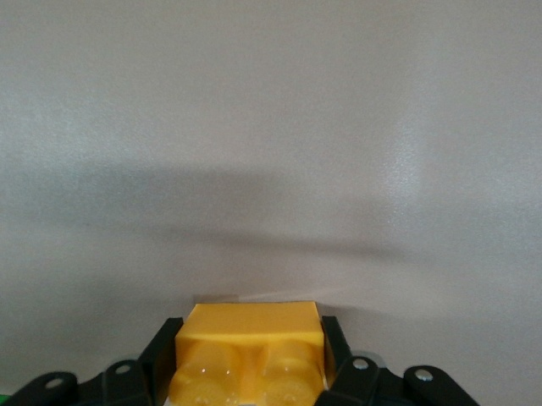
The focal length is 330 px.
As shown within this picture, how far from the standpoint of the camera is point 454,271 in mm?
174

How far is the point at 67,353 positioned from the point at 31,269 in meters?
0.050

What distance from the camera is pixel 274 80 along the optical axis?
16.4cm

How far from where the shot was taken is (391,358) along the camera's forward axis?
17.8 centimetres

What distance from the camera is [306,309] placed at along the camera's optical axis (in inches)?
6.39

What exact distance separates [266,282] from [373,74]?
0.120m

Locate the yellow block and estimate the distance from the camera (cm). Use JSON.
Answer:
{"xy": [251, 347], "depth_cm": 13.5}

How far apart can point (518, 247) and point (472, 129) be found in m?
0.068

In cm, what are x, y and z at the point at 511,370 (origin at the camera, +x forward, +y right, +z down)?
(17.9, 13.0, 9.0)

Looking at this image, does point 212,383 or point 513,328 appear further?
point 513,328

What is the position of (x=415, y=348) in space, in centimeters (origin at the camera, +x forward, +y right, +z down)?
(17.8, 7.7, 7.8)

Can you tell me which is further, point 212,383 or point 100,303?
point 100,303

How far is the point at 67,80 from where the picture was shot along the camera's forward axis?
0.536 feet

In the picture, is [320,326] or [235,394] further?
[320,326]

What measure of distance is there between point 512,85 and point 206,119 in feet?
0.513

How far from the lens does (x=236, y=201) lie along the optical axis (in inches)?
6.69

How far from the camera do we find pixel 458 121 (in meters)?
0.167

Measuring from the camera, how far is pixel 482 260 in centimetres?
17.4
